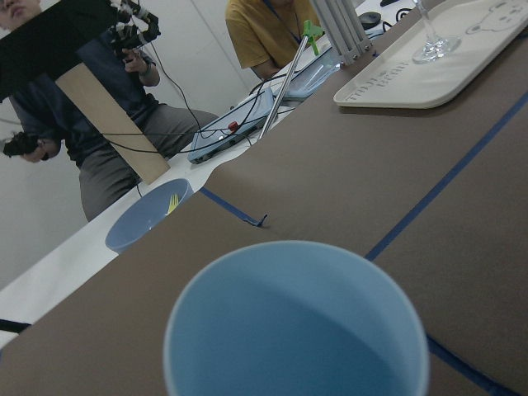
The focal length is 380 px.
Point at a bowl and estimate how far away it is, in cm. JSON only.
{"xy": [147, 212], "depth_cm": 81.7}
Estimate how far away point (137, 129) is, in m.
1.161
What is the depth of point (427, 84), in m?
0.515
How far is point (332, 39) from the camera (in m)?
0.706
